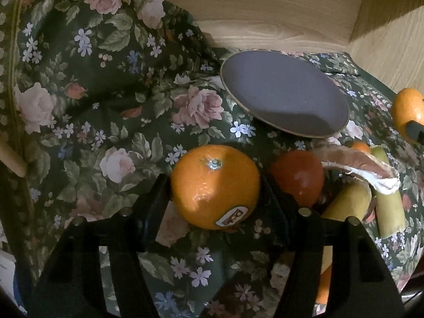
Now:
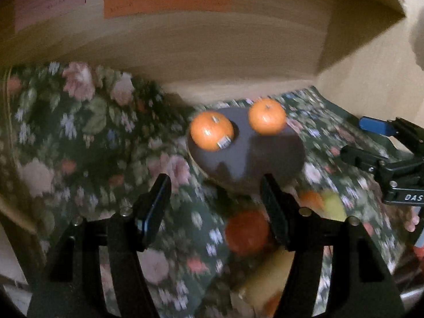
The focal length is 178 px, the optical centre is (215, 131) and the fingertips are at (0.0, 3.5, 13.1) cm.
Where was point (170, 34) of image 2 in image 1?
out of view
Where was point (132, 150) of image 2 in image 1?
[154, 84]
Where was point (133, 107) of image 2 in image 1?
[161, 34]
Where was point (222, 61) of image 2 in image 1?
[259, 6]
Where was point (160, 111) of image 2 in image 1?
[190, 47]
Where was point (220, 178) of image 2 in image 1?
[261, 112]
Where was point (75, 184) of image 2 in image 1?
[80, 119]
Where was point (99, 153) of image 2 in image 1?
[116, 78]
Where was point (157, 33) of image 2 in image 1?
out of view
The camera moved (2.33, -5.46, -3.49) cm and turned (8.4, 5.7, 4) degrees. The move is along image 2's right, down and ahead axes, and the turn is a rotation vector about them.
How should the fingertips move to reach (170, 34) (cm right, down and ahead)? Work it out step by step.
Match in image 1: out of view, so can't triangulate
Depth by eye ~ 25.5 cm
Right of the camera ~ -7.5 cm
Down from the camera ~ -15.9 cm
Offset = (right, down, depth) - fingertips = (-7.5, -15.9, 25.5) - (0.0, 3.5, 13.1) = (-7.5, -19.4, 12.4) cm
Would the fingertips close on that exact spot? no
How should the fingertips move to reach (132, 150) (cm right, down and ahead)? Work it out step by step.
Match in image 1: (154, 84)
Lens distortion: too large to triangulate
Depth by eye ~ 24.5 cm
Right of the camera ~ -12.6 cm
Down from the camera ~ 2.9 cm
Offset = (right, down, depth) - fingertips = (-12.6, 2.9, 24.5) - (0.0, 3.5, 13.1) = (-12.6, -0.6, 11.4) cm
Would the fingertips close on that exact spot? no
